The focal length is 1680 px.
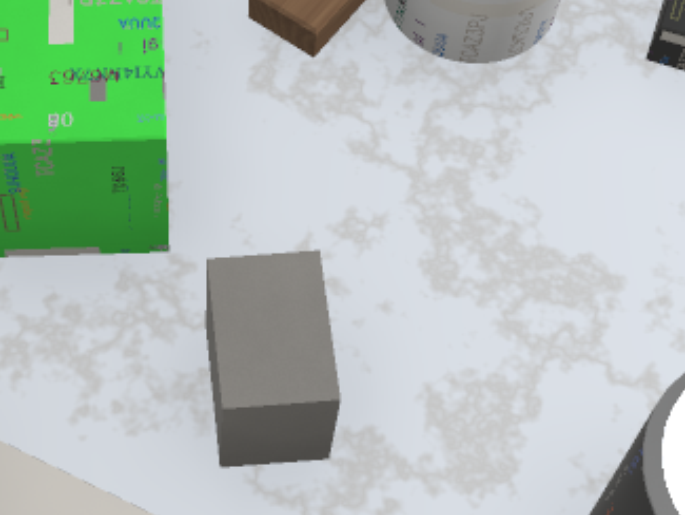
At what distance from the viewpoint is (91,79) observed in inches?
21.33

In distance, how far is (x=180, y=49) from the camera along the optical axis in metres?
0.643

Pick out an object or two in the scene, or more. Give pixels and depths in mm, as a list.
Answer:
- box (68, 47): 547 mm

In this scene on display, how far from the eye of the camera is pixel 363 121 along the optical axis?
24.96 inches

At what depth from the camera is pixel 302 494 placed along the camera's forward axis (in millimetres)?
561
